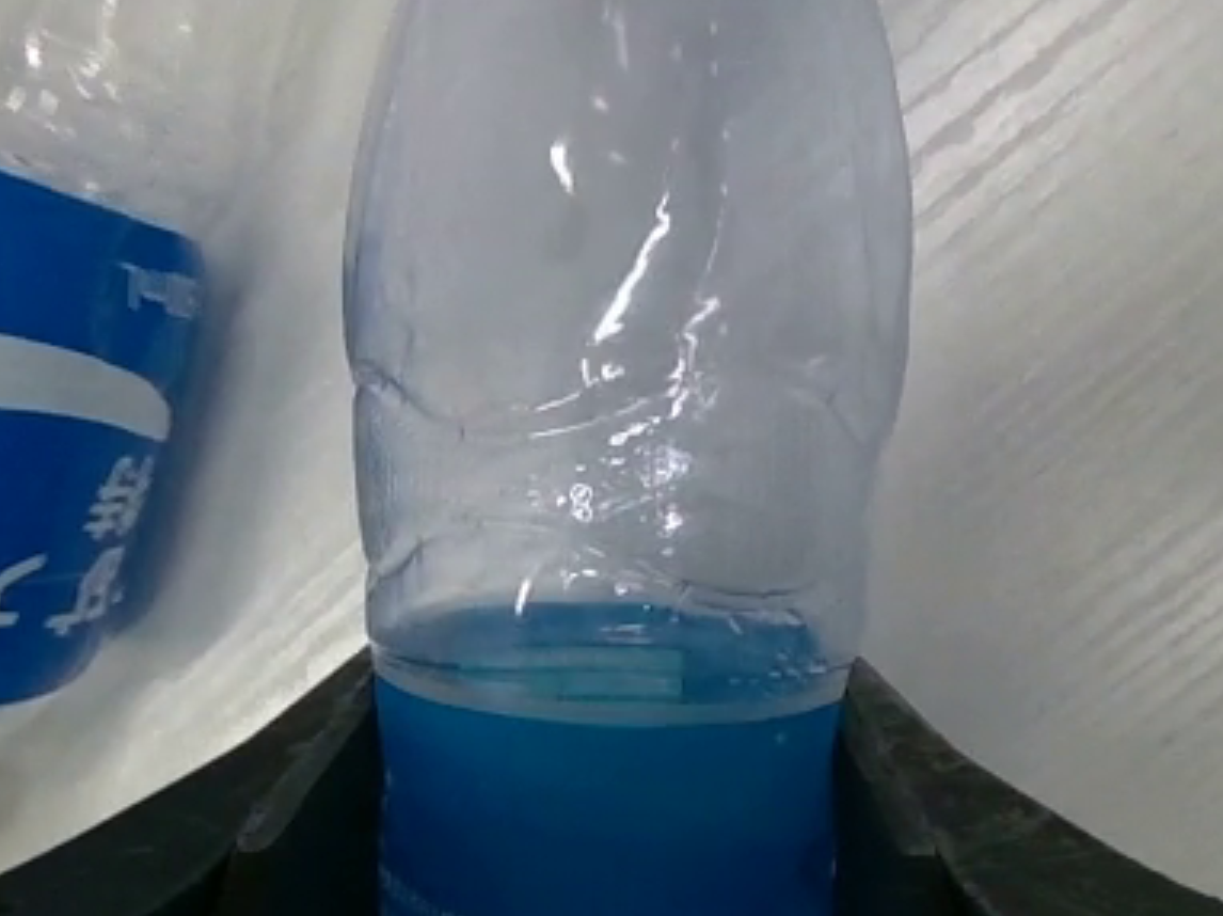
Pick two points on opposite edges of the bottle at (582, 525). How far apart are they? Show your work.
Actual span ≈ 7.6 cm
Opposite edges: (363, 525), (866, 525)
Apparent span = 866 − 363 = 503 px
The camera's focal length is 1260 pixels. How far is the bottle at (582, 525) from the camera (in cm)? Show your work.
Distance from the camera = focal length × actual span / apparent span = 1260 × 7.6 / 503 = 19.0 cm
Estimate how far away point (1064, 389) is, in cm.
18.6
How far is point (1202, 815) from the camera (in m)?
0.185
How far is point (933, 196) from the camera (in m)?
0.188
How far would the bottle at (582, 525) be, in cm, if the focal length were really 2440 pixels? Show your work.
Distance from the camera = focal length × actual span / apparent span = 2440 × 7.6 / 503 = 36.9 cm
